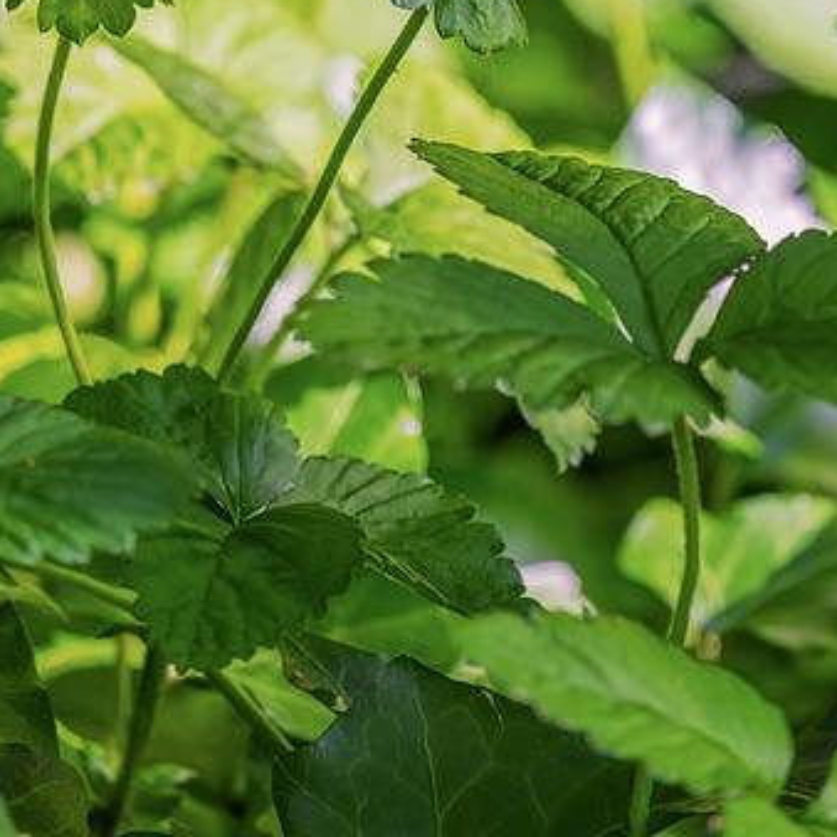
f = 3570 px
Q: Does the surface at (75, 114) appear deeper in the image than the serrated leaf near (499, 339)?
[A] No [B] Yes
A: B
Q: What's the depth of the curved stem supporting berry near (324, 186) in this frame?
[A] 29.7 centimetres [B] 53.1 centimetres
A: A
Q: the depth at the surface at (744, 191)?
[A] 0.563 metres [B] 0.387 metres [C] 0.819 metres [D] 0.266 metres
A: B
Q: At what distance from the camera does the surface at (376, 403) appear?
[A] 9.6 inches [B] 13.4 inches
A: B
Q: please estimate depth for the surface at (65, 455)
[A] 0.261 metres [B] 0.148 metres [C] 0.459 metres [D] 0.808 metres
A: A
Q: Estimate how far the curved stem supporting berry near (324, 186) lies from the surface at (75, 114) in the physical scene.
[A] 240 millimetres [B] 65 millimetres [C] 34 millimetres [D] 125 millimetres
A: B
